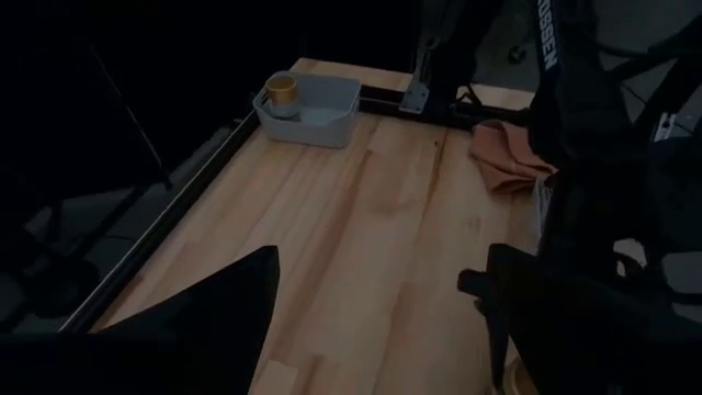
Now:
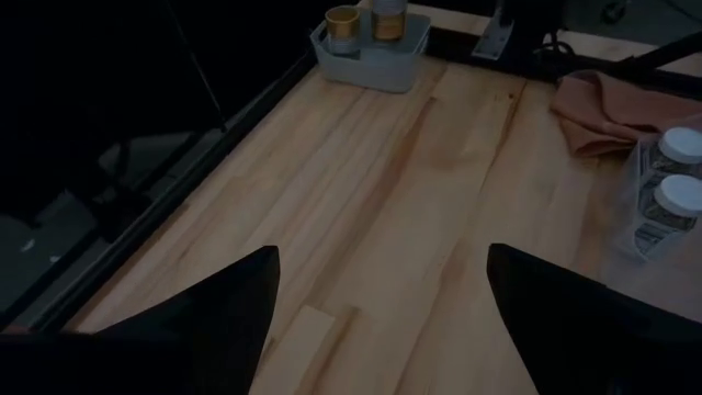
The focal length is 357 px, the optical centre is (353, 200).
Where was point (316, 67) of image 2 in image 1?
[259, 128]
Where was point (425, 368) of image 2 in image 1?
out of view
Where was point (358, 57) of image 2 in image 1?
[298, 119]
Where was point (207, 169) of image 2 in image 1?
[161, 236]
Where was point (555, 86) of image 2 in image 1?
[471, 133]
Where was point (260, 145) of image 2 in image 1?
[212, 208]
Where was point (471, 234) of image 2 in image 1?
[413, 273]
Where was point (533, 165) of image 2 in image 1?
[460, 205]
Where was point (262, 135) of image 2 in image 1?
[213, 198]
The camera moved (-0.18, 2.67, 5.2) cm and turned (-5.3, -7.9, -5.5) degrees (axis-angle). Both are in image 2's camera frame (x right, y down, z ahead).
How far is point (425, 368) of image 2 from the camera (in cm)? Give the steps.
In image 1: out of view, so can't triangulate
Depth: about 37.7 cm
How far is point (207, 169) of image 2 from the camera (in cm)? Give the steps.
In image 1: (161, 236)
Lens distortion: small
Corrected for the turn = (161, 236) rotated by (5.3, 7.9, 5.5) degrees = (220, 187)
Disparity in y = 187 - 169 = 18 px
Pixels from centre = 187 - 200 = -13 px
Depth = (focal length * move down - pixels from centre * move ahead) / disparity = (357 * 2.67 - (-13) * 5.2) / 18 = (953.19 - (-67.6)) / 18 = 1020.79 / 18 = 56.7 cm
